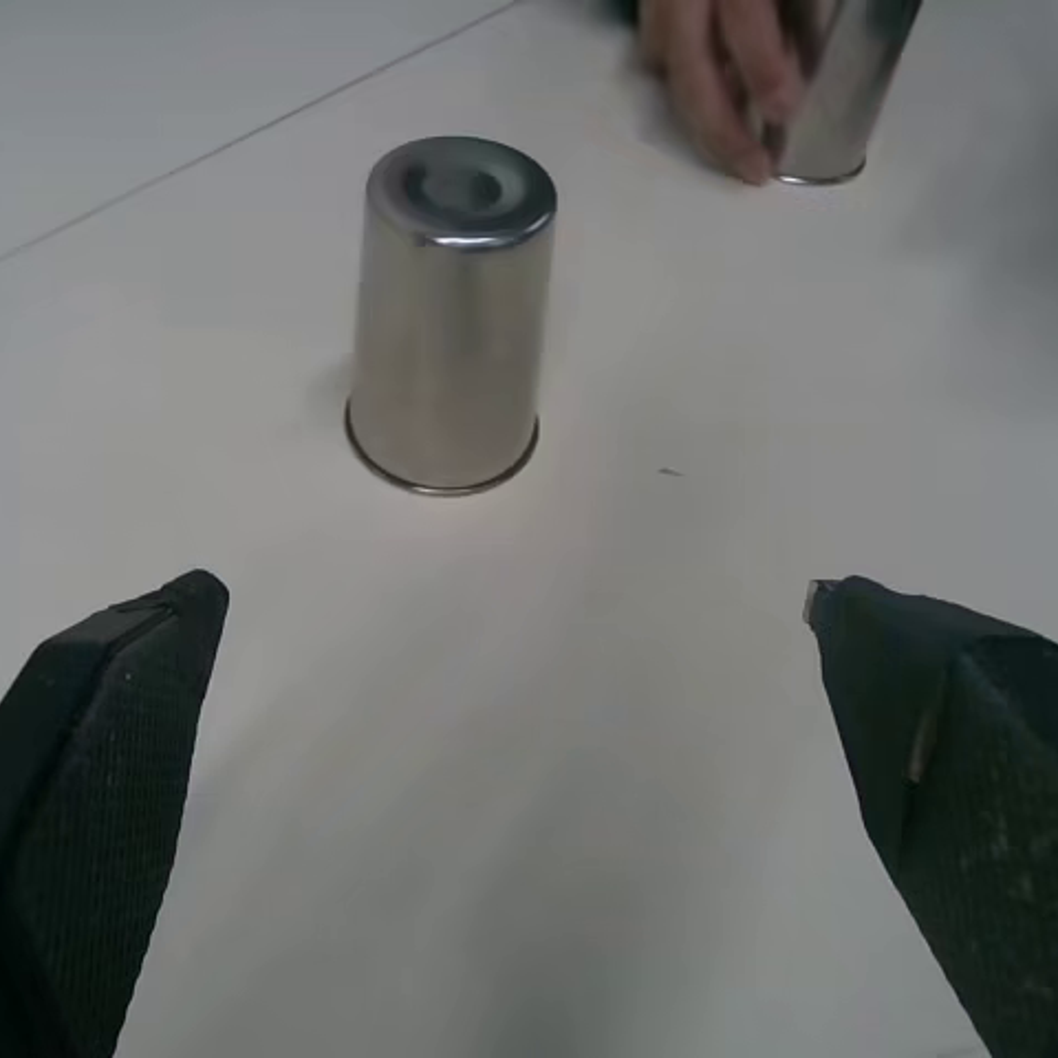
**distance from camera to the cup seen at column 452, row 316 in inches?**
Estimated at 8.6 inches.

**Planning a pinch grasp on the cup seen at column 452, row 316: how wide is it in inches?**
Around 2.0 inches across.

**How long is the cup seen at column 452, row 316 from one end to the other in inches?**
3.8 inches or so.

